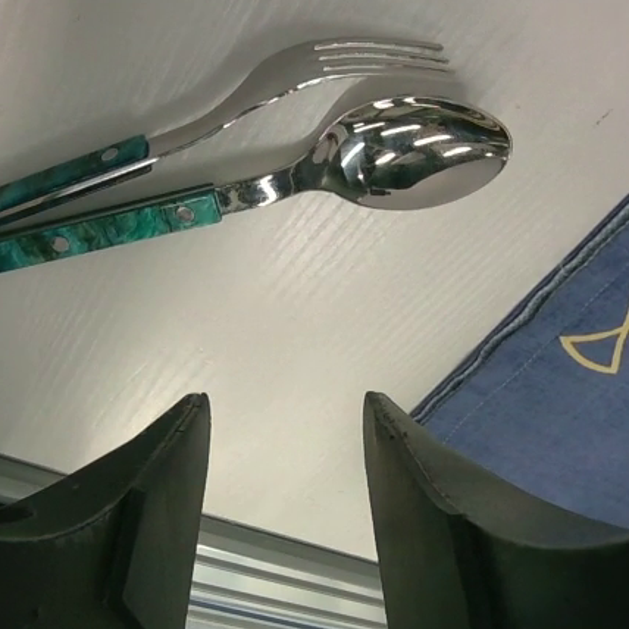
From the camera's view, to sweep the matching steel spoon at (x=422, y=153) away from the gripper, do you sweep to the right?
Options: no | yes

yes

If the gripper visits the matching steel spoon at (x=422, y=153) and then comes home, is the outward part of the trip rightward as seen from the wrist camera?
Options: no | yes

yes

